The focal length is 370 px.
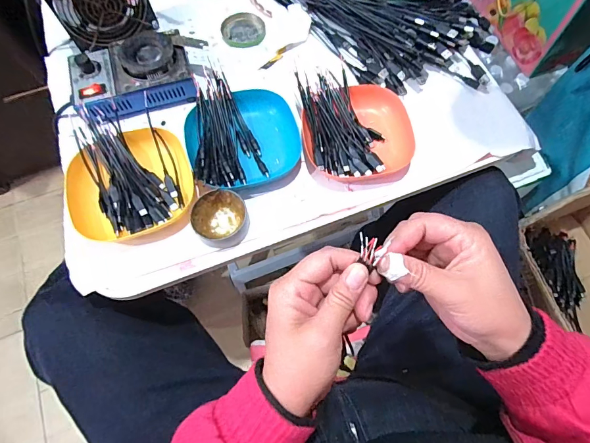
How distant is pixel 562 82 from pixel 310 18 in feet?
1.677

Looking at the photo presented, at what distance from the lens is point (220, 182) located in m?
0.453

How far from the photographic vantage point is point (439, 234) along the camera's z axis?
266mm

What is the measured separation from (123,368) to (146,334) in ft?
0.139

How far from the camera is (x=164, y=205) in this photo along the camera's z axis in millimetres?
459

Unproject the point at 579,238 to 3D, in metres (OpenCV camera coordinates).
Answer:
(0.563, 0.034, 0.693)

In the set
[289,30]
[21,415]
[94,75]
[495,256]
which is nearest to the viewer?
[495,256]

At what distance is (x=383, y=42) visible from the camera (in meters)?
0.538

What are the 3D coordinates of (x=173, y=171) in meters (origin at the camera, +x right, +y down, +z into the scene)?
(-0.150, -0.063, 0.480)

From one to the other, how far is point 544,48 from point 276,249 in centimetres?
79.8

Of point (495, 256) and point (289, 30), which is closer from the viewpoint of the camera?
point (495, 256)

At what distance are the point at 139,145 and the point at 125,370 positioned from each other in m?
0.270

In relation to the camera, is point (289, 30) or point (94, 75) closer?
point (94, 75)

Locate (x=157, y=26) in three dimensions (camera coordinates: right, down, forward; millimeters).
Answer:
(-208, -300, 585)

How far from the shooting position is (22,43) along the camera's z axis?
2.569 ft

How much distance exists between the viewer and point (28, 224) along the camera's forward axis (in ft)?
3.458

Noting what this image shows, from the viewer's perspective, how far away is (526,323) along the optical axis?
0.864ft

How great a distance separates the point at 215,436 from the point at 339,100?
394mm

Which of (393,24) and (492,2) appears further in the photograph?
(492,2)

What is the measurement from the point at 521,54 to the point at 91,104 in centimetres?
93.1

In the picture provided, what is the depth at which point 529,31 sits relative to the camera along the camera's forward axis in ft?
2.690

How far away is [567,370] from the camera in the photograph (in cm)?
25.8

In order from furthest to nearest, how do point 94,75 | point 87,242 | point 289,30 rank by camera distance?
point 289,30
point 94,75
point 87,242
